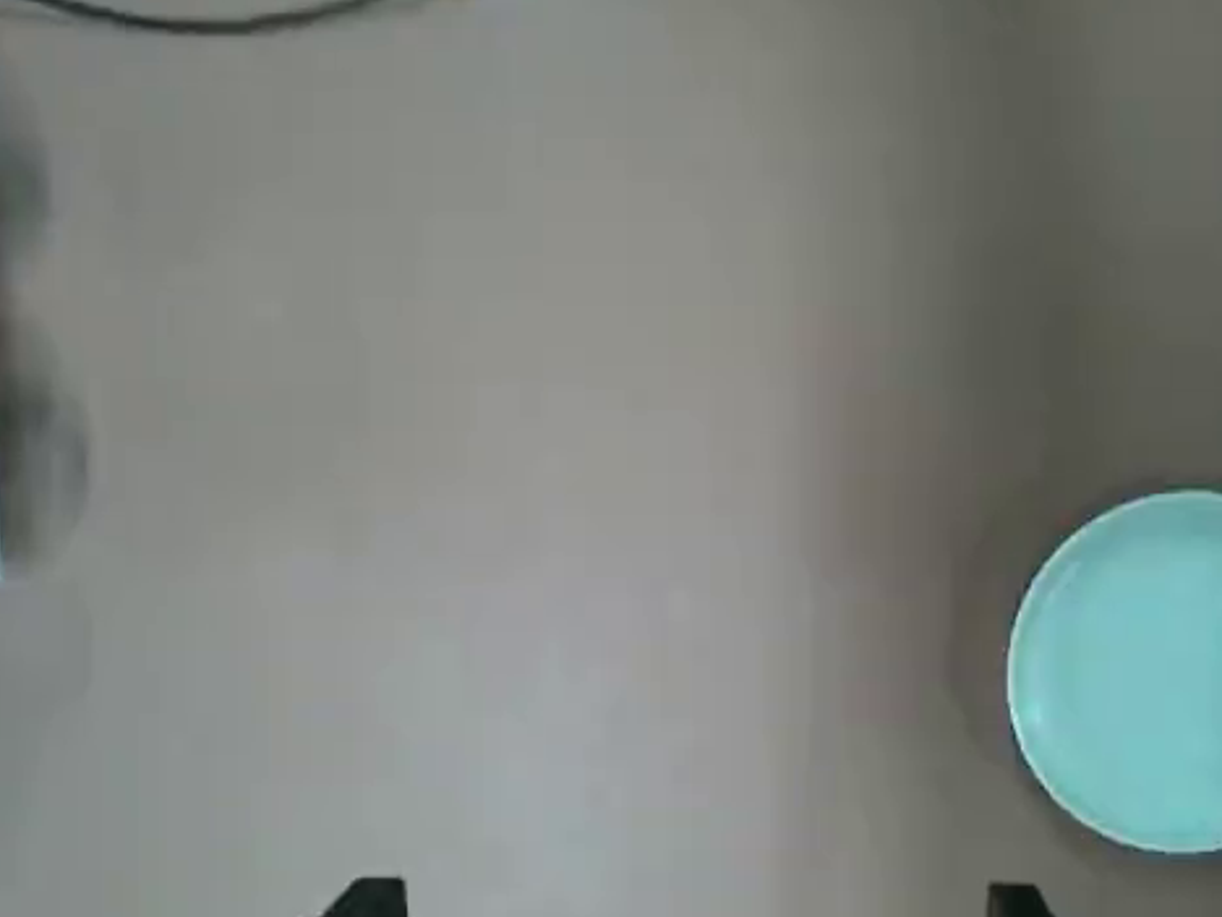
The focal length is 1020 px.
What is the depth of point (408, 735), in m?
0.579
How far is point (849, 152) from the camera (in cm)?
56.8
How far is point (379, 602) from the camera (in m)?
0.576
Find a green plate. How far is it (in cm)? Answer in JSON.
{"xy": [1186, 672], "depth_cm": 57.4}
